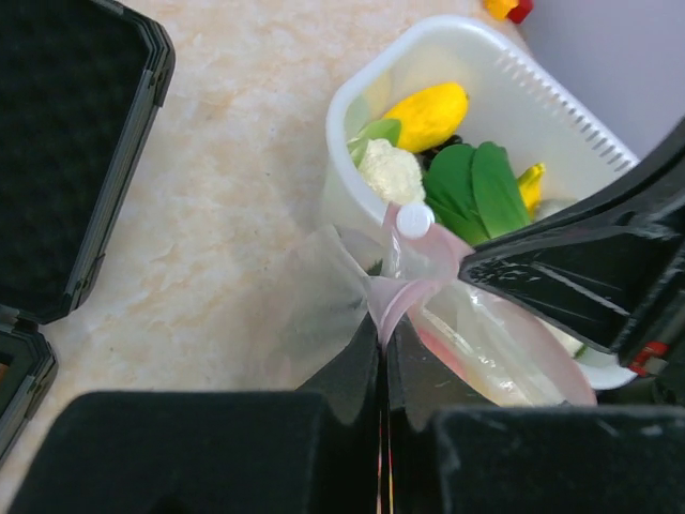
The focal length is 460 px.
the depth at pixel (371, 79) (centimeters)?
about 39cm
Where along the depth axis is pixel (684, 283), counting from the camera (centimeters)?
about 17cm
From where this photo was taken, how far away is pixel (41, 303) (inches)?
about 13in
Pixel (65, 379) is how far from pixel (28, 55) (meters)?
about 0.23m
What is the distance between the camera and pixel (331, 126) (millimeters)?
about 351mm
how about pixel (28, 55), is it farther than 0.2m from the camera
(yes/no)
yes
